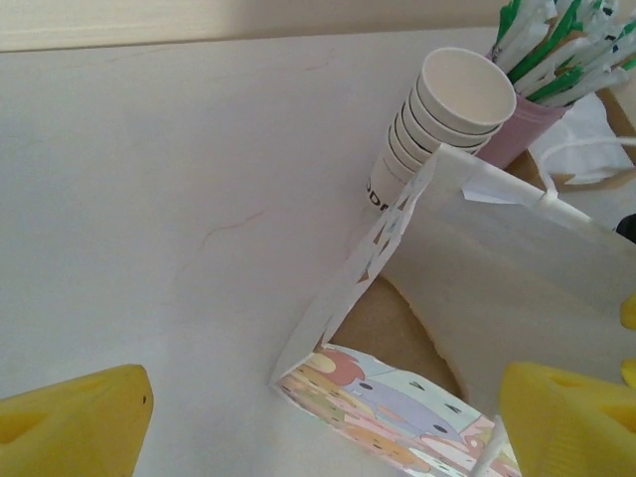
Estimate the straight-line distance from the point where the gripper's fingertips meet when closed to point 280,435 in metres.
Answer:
0.308

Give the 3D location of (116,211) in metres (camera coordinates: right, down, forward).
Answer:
(-0.216, -0.029, 0.417)

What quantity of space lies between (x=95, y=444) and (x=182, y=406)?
0.313 meters

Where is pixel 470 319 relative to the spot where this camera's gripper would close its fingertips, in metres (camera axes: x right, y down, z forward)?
(0.101, 0.020, 0.170)

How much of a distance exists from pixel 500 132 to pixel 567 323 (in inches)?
10.77

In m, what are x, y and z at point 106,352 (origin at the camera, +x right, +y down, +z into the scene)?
(-0.196, 0.106, 0.358)

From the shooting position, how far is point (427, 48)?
645mm

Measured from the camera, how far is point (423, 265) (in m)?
0.260

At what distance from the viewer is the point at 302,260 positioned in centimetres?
43.9

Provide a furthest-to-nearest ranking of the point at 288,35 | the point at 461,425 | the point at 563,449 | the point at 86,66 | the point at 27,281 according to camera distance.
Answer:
1. the point at 288,35
2. the point at 86,66
3. the point at 27,281
4. the point at 461,425
5. the point at 563,449

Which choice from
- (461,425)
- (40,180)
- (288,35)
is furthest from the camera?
(288,35)

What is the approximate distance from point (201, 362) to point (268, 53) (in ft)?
1.419

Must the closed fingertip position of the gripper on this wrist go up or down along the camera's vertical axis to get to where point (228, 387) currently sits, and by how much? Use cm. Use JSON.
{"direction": "down", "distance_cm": 10.6}

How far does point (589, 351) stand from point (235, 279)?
311mm

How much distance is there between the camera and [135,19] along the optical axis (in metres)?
0.492

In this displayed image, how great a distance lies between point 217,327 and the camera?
1.275ft

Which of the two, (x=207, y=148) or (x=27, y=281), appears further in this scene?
(x=207, y=148)

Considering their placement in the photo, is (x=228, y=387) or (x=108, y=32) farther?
(x=108, y=32)

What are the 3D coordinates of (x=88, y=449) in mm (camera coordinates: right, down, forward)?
(-42, 39, 71)

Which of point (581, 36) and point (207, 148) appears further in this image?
point (207, 148)

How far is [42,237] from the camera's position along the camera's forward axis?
15.30 inches

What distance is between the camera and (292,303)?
0.416m

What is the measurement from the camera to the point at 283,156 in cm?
49.2

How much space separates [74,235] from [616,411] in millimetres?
447

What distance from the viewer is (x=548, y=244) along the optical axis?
208 millimetres

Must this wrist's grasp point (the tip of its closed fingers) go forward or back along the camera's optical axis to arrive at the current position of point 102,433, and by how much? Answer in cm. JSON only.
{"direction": "back", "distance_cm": 1.8}

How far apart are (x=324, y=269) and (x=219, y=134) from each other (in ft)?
0.705
